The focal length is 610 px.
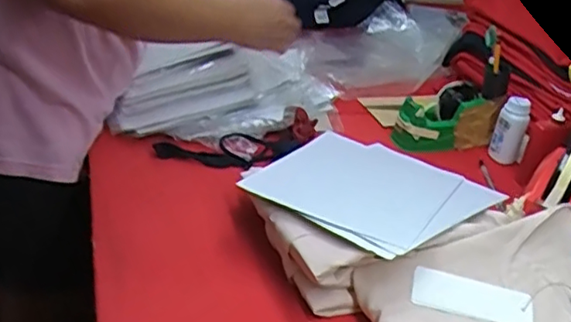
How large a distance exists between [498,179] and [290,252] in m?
0.413

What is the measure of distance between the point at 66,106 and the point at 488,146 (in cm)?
62.2

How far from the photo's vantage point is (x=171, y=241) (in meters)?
0.678

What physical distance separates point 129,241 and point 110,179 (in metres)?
0.127

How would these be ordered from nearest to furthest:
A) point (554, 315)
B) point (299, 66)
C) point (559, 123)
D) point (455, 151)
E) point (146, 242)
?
1. point (554, 315)
2. point (146, 242)
3. point (559, 123)
4. point (455, 151)
5. point (299, 66)

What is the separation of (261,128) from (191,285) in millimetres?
311

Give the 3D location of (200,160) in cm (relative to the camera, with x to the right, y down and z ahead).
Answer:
(-11.7, -0.1, 82.7)

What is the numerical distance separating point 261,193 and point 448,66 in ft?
2.033

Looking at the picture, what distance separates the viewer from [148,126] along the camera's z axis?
890mm

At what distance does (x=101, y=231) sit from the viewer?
2.248 feet

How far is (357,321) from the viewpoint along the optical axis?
0.612 m

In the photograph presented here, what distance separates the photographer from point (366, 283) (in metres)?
0.616

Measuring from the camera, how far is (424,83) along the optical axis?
1.142 m

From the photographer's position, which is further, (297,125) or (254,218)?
(297,125)

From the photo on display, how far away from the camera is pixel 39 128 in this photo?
773mm

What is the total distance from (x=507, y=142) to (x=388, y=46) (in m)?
0.527

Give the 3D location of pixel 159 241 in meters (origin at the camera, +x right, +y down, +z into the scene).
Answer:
(-0.141, 0.090, 0.678)

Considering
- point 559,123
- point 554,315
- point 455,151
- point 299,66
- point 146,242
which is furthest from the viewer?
point 299,66

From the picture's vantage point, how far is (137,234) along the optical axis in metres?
0.681

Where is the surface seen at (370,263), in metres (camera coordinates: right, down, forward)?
(0.086, 0.105, 0.618)

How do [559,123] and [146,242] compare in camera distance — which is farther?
[559,123]

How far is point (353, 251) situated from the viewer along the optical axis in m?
0.617

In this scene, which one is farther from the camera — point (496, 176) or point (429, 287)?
point (496, 176)
